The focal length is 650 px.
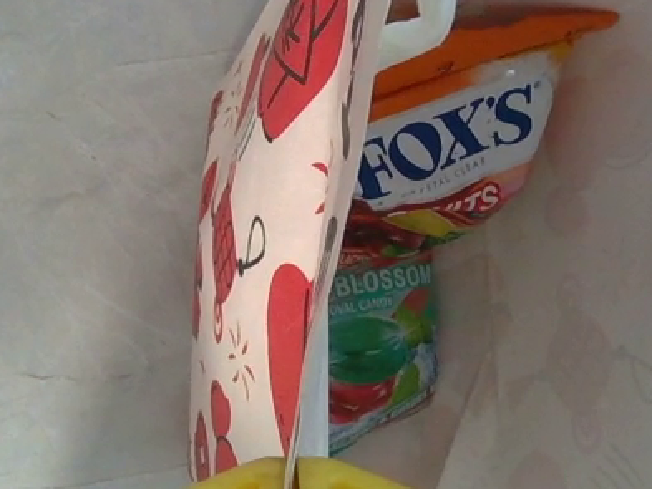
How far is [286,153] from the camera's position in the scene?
0.114 metres

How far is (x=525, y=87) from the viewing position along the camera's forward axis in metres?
0.226

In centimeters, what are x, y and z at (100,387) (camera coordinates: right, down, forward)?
(-10.8, 6.8, 30.6)

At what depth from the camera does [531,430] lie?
26.3cm

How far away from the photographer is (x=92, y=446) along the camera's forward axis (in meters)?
0.304

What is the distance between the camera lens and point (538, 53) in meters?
0.225

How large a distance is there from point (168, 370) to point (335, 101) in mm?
250

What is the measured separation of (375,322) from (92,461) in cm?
15.1

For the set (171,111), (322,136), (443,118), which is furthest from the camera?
(171,111)

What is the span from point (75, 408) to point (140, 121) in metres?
0.141

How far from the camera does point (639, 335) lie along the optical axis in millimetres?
210

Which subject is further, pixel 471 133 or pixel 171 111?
pixel 171 111

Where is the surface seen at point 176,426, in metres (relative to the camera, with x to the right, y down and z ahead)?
(-0.074, 0.090, 0.317)

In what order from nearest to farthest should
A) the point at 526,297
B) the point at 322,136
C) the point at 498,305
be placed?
the point at 322,136 < the point at 526,297 < the point at 498,305

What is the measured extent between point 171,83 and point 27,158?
7.7 cm

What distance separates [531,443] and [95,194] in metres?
0.222

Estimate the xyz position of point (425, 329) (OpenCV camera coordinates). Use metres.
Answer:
(0.048, 0.041, 0.320)

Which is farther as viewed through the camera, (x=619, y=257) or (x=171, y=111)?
(x=171, y=111)

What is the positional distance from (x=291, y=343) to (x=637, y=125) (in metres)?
0.168

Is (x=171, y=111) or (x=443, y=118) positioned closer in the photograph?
(x=443, y=118)

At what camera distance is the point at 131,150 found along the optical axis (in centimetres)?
31.2

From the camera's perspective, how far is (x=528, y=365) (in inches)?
10.64

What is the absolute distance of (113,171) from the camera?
30.9 centimetres
